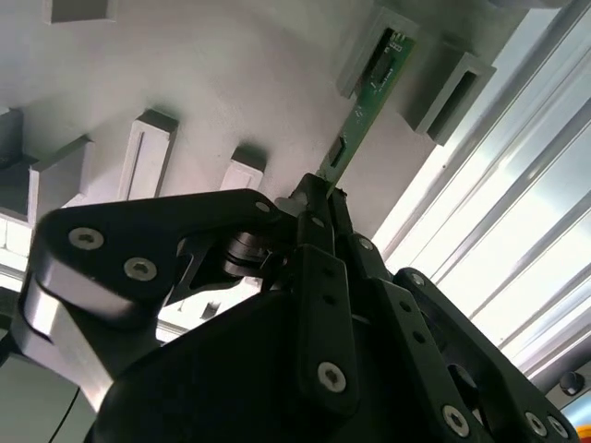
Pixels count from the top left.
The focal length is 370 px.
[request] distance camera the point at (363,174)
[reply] That's 19 cm.
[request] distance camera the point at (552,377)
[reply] Depth: 28 cm.
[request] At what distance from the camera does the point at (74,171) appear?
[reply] The depth is 18 cm.
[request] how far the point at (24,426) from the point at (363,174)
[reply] I get 180 cm.
